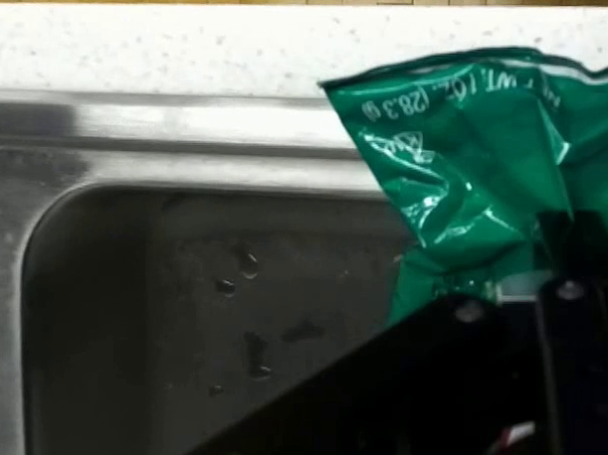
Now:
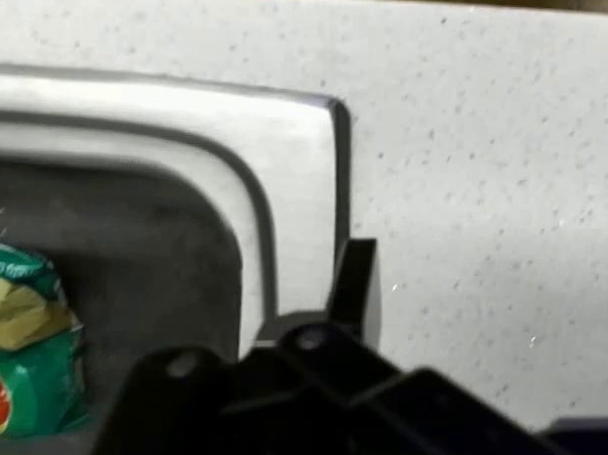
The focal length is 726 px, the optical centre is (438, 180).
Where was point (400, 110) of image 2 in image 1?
out of view
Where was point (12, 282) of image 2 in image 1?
hidden
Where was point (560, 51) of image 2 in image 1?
out of view
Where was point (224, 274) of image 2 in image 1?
out of view
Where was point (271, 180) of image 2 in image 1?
out of view
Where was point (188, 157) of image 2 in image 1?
out of view
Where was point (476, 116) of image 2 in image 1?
out of view
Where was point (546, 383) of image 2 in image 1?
out of view
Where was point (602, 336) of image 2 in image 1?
out of view
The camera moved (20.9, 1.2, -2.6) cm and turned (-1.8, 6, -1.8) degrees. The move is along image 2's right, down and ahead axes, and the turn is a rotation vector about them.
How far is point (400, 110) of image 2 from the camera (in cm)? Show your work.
Same point in image 1: out of view, so can't triangulate
Depth by eye ≈ 31.5 cm
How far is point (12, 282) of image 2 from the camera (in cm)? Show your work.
Same point in image 1: hidden, so can't triangulate
Depth by eye ≈ 40.4 cm
